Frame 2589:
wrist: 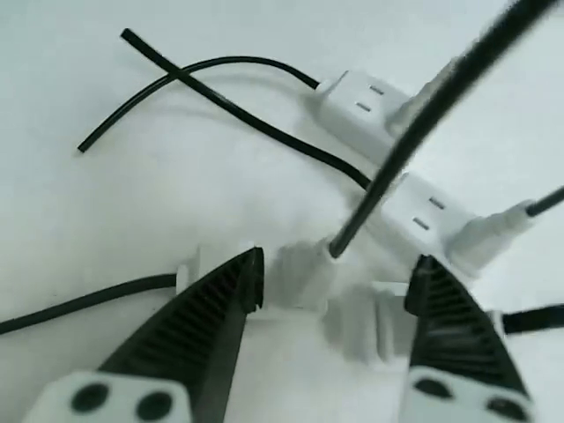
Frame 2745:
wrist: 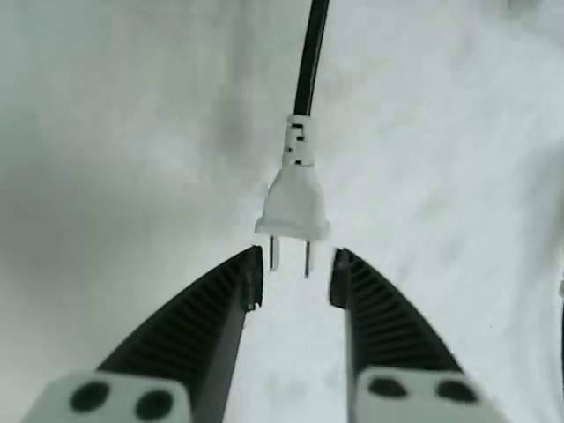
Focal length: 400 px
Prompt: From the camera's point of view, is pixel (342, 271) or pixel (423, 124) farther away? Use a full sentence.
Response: Ranking pixel (423, 124) and pixel (342, 271) by depth, the farther comes out as pixel (423, 124).

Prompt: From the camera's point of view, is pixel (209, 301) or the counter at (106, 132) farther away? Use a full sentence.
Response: Checking the counter at (106, 132) against pixel (209, 301), the farther from the camera turns out to be the counter at (106, 132).

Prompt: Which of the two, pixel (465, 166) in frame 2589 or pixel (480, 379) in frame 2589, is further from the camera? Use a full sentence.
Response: Comparing how far pixel (465, 166) in frame 2589 and pixel (480, 379) in frame 2589 are from the camera, the farther is pixel (465, 166) in frame 2589.

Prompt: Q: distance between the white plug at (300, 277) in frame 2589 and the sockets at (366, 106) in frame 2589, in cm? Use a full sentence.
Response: Taking depth into account, the white plug at (300, 277) in frame 2589 and the sockets at (366, 106) in frame 2589 are 8.6 centimeters apart.

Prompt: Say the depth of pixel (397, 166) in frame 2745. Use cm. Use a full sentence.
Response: In camera coordinates, pixel (397, 166) in frame 2745 has a depth of 15.4 centimeters.

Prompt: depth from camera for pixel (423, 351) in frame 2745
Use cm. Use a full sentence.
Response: From where the picture was taken, pixel (423, 351) in frame 2745 is about 8.7 centimeters away.

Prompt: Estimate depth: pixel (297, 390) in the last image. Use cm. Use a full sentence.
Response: Looking through the camera, pixel (297, 390) in the last image is about 18.6 centimeters away.

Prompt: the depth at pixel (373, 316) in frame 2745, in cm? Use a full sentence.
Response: Looking through the camera, pixel (373, 316) in frame 2745 is about 9.9 centimeters away.

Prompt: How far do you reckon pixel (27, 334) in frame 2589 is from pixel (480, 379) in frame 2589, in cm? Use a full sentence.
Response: The real-world distance between pixel (27, 334) in frame 2589 and pixel (480, 379) in frame 2589 is approximately 15.6 centimeters.

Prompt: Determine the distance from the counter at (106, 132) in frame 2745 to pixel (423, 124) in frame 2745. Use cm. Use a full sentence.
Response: The Euclidean distance from the counter at (106, 132) in frame 2745 to pixel (423, 124) in frame 2745 measures 11.8 centimeters.

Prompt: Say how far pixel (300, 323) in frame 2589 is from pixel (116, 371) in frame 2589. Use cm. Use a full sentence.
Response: The distance of pixel (300, 323) in frame 2589 from pixel (116, 371) in frame 2589 is about 9.1 centimeters.

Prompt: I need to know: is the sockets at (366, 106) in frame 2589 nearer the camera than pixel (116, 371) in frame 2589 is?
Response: No

